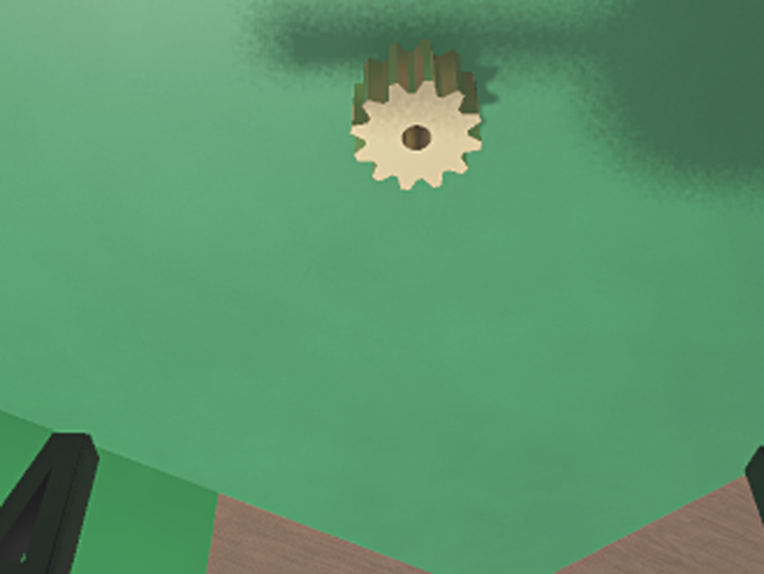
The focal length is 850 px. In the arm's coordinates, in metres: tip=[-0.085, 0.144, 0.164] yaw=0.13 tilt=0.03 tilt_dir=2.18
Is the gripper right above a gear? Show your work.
Gear: at (415, 100)
Where the gripper would land: (409, 87)
Offset right in the image ≈ 0.001 m
Offset up in the image ≈ 0.008 m
Image right, in the arm's axes = (cos(yaw), sin(yaw)) = (cos(0.13), sin(0.13)) = (0.992, 0.130)
Image up, in the arm's axes = (-sin(yaw), cos(yaw)) = (-0.130, 0.992)
Move = offset right × image right + offset up × image up = 0.001 × (0.992, 0.130) + 0.008 × (-0.130, 0.992) = (0.000, 0.008) m
Target = tip + move = (-0.085, 0.144) + (0.000, 0.008) = (-0.085, 0.152) m
Length of the move = √(0.000² + 0.008²) = 0.008 m
Lined up (within 0.02 m)? 0.008 < 0.02, so yes
